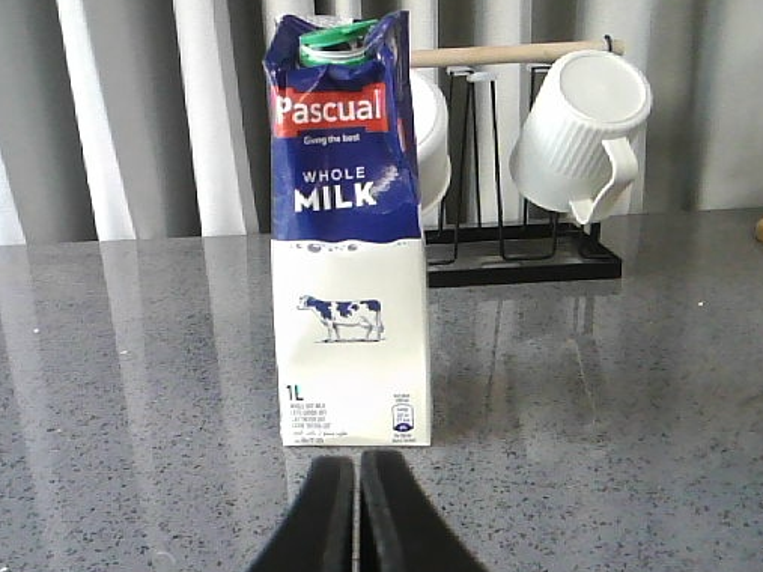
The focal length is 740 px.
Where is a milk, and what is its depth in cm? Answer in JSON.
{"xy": [346, 235], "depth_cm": 31.8}
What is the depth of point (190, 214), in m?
0.785
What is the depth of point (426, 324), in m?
0.337
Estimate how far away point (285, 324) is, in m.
0.335
